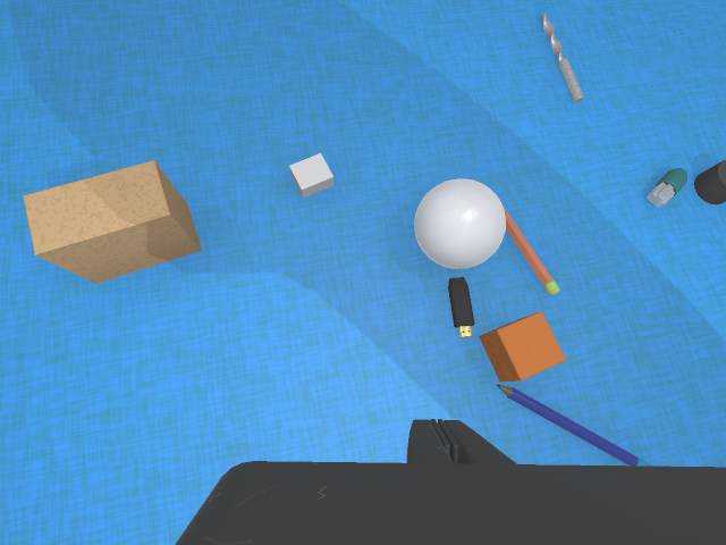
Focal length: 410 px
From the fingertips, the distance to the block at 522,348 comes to 0.132 m.
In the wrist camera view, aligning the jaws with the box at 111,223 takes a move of 0.151 m left and 0.080 m up.
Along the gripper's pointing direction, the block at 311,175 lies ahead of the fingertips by 0.149 m.
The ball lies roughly 0.136 m from the fingertips.
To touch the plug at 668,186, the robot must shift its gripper 0.205 m right, 0.120 m up and 0.168 m forward.
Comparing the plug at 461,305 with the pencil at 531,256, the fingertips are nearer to the plug.
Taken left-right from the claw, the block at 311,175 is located 0.056 m left.
